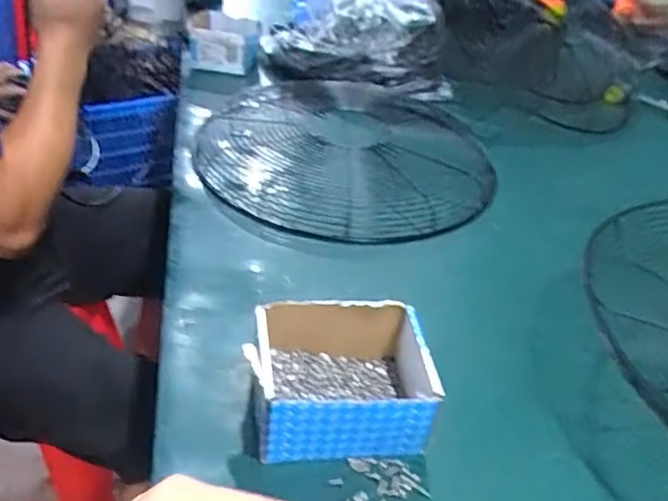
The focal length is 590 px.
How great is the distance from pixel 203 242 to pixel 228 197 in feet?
0.321

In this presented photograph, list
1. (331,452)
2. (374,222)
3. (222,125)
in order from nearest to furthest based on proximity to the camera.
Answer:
(331,452)
(374,222)
(222,125)

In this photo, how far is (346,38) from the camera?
1.020 meters

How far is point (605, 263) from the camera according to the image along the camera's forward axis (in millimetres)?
584

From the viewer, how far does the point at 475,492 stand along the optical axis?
1.473ft

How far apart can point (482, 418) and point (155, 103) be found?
53.35 inches

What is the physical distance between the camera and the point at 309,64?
3.388ft

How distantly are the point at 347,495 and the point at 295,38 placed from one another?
81.7 cm

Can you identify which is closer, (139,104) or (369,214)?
(369,214)

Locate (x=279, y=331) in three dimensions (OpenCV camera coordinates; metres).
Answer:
(-0.047, 0.070, 0.515)

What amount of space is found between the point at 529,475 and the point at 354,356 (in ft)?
0.563

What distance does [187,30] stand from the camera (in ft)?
3.392

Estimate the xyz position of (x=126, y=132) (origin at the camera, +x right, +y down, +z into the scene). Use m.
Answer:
(-0.571, -0.326, 1.634)

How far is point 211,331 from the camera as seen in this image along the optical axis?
0.550 meters

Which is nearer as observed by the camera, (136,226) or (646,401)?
(646,401)

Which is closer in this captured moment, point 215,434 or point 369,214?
point 215,434

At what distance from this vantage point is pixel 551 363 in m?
0.567

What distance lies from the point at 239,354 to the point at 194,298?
0.286ft

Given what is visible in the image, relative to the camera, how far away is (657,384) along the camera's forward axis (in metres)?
0.515

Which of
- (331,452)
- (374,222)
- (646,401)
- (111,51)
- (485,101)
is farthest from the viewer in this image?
(111,51)

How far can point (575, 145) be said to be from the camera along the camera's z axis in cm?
93.0

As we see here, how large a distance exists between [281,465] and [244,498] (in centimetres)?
18.0

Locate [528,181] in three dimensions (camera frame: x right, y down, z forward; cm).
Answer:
(26.7, -9.5, 81.7)
